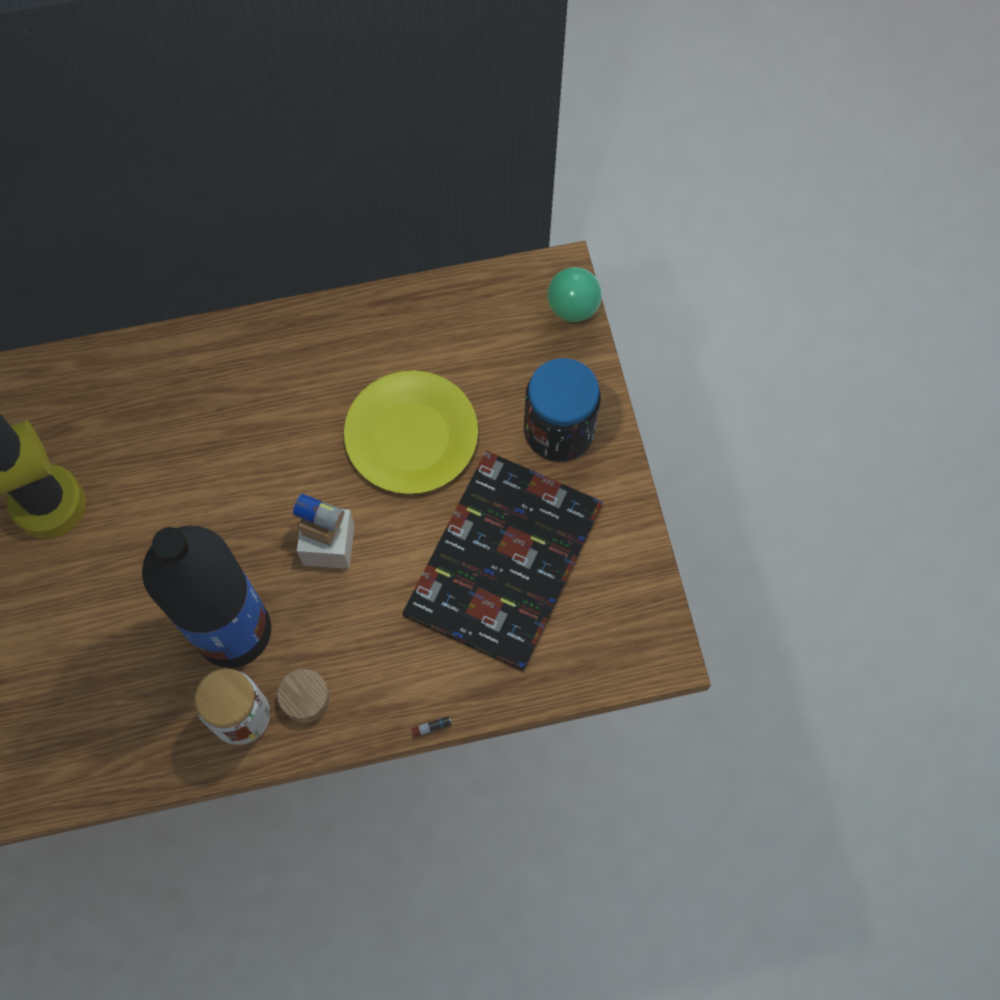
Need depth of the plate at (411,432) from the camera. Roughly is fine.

1.6 m

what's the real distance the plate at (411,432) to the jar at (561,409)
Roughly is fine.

0.2 m

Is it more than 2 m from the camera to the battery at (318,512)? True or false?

false

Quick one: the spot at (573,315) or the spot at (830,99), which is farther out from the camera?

the spot at (830,99)

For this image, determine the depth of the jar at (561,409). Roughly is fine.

1.4 m

